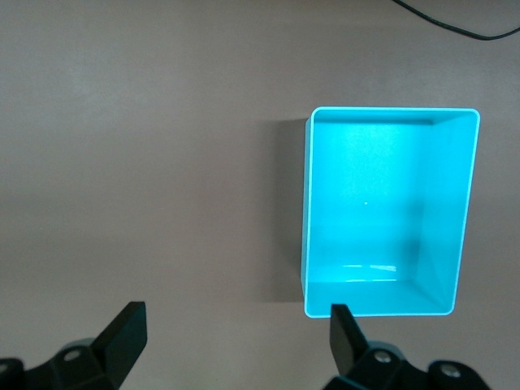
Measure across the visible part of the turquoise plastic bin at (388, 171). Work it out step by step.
Actual span ~ 24.7 cm
Edge pixels: (304, 210), (466, 215)
Apparent span = sqrt((466 - 304)**2 + (215 - 210)**2) = 162 px
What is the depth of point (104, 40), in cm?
49.4
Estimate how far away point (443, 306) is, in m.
0.51
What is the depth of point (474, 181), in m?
0.56
